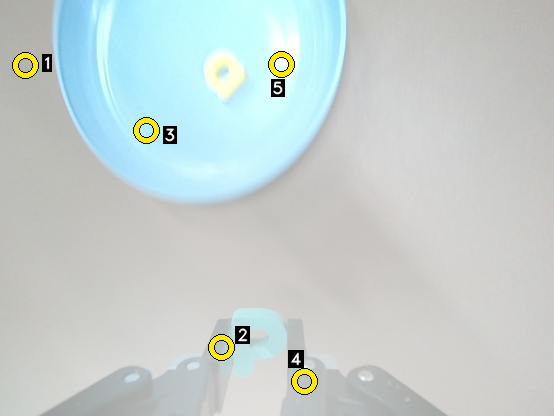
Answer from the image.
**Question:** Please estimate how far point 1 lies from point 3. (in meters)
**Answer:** 0.120 metres.

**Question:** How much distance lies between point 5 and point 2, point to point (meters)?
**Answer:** 0.174 metres.

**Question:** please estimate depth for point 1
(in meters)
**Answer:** 0.262 metres.

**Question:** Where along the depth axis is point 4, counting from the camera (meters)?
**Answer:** 0.107 metres.

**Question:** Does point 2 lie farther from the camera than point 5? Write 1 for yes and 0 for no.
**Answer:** 0

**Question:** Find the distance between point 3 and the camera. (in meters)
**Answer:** 0.242 metres.

